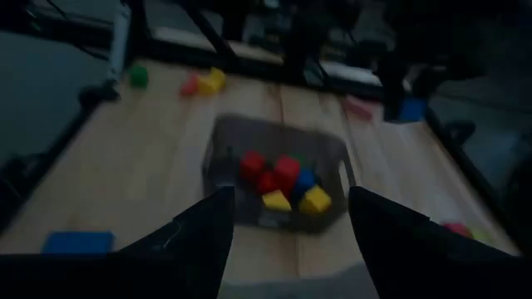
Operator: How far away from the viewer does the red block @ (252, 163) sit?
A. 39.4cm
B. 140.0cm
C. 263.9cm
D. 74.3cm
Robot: A.
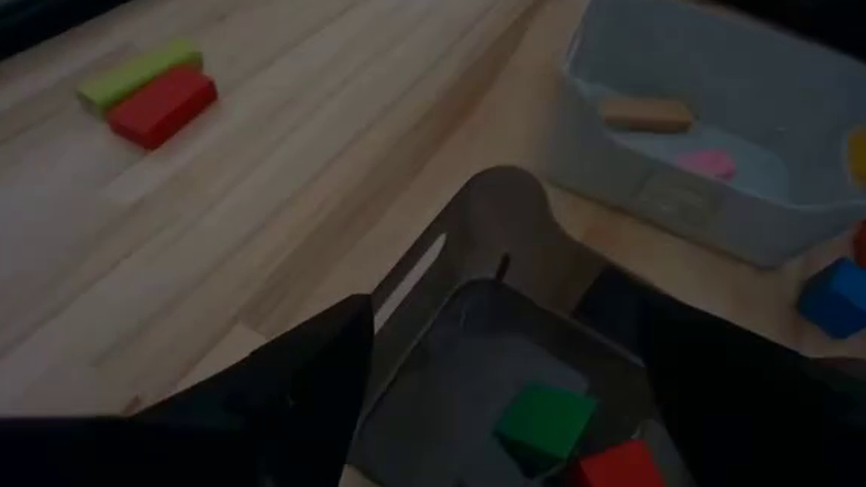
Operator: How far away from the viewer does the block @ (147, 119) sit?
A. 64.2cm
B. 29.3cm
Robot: B.
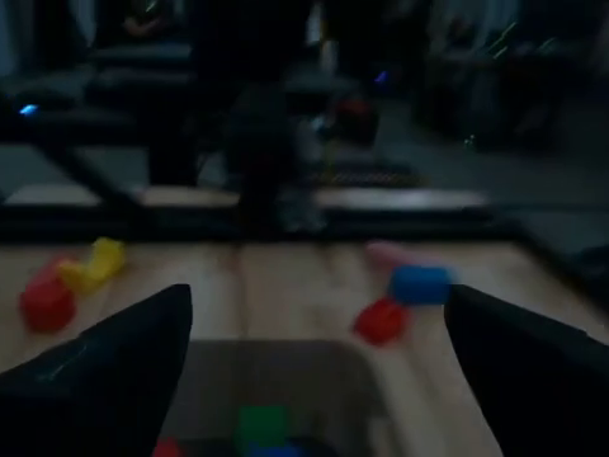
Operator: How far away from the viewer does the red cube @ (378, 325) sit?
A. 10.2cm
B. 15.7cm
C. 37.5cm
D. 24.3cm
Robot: C.
